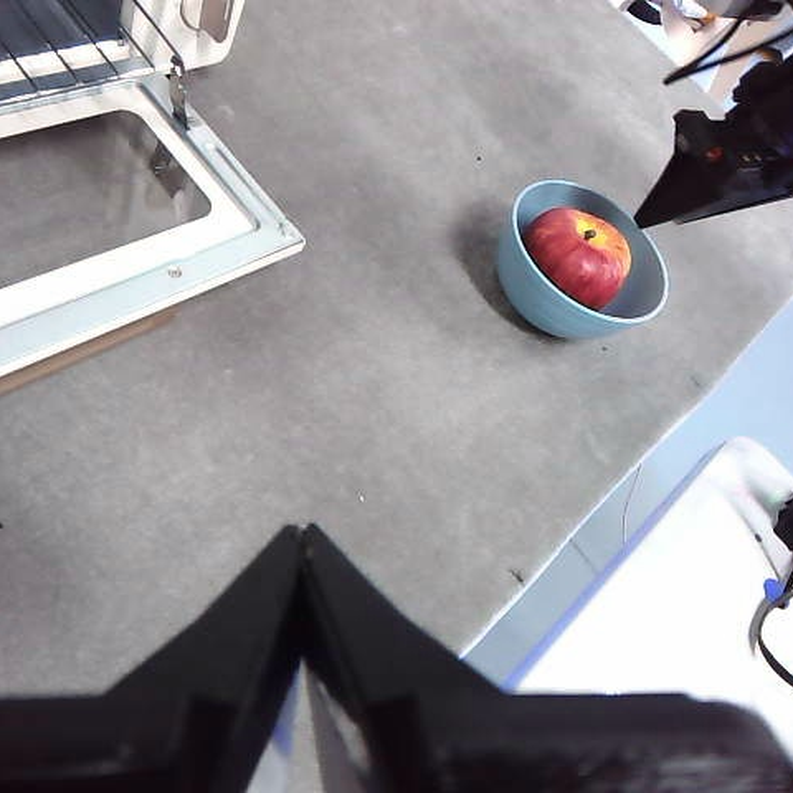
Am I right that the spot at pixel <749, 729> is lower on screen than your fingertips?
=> Yes.
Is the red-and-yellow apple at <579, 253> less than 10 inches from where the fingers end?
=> No.
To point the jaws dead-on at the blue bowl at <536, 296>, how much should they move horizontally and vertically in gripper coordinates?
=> 6.1 inches to the right and 1.6 inches down.
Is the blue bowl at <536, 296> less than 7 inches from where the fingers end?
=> No.
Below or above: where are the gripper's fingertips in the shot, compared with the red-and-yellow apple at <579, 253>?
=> Below.
